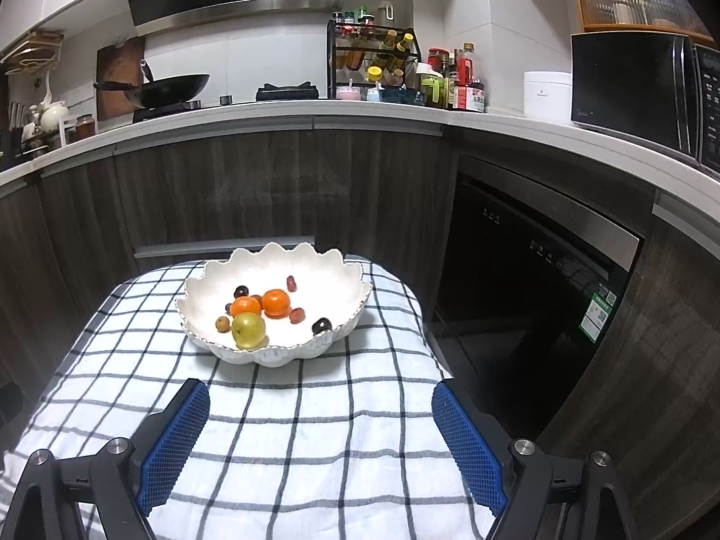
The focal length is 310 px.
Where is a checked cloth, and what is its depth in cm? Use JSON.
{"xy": [321, 484], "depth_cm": 25.6}
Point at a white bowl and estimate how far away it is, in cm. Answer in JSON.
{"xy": [332, 290], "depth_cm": 51.7}
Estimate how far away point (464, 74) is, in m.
0.692
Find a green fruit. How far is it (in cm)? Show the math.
Pixel: (247, 327)
Edges: (231, 330), (265, 330)
Apparent size = 265 - 231 = 34 px
Actual size: about 4.6 cm
Depth = focal length * actual size / apparent size = 310 * 4.6 / 34 = 41.9 cm
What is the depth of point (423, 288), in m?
1.015
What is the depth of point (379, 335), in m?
0.442
